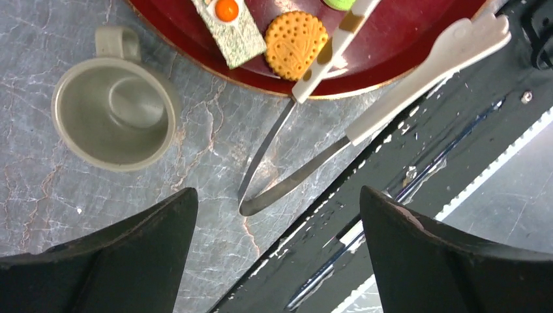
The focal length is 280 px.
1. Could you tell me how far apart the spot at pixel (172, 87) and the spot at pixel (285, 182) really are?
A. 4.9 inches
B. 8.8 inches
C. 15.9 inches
A.
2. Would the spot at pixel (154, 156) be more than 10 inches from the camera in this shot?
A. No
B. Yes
A.
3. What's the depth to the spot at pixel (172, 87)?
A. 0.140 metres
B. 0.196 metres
B.
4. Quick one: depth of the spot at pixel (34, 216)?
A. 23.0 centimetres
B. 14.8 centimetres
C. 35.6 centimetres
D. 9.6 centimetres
A.
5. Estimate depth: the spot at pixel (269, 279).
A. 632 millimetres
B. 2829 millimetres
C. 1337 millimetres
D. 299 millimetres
D.
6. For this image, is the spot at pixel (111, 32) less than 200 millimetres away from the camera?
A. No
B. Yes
B.
